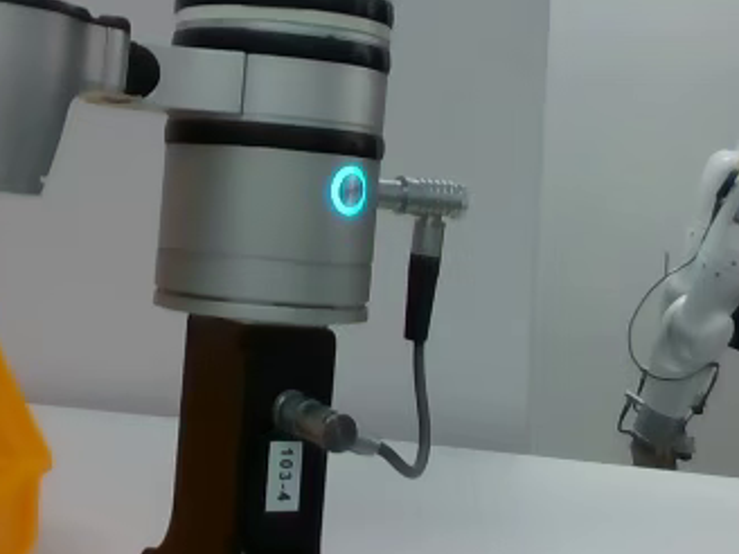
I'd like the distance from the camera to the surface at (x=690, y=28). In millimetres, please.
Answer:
2547 mm.
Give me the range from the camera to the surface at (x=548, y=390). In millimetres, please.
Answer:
2663 mm.
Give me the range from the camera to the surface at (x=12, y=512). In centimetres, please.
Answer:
52.1 cm.
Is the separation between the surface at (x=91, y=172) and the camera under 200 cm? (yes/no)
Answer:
Yes.
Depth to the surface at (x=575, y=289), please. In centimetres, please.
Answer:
263.1 cm.
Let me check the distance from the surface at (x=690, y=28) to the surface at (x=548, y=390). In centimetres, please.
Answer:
72.6 cm.
